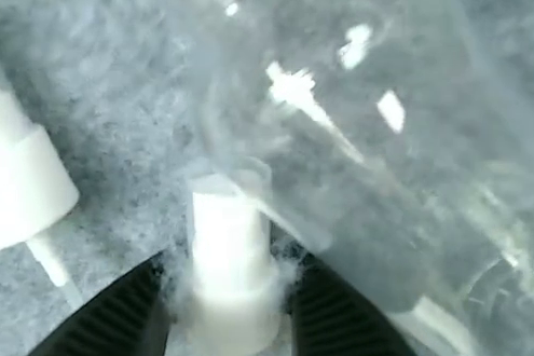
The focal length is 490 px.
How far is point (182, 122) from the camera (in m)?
0.103
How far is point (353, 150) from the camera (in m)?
0.105
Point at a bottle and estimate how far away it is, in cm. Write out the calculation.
Pixel: (342, 77)
Edge pixels: (288, 231), (469, 33)
Apparent size = √((469 - 288)² + (231 - 33)²) = 268 px
Actual size ≈ 5.4 cm
Depth = focal length · actual size / apparent size = 490 · 5.4 / 268 = 9.9 cm
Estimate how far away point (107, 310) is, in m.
0.105
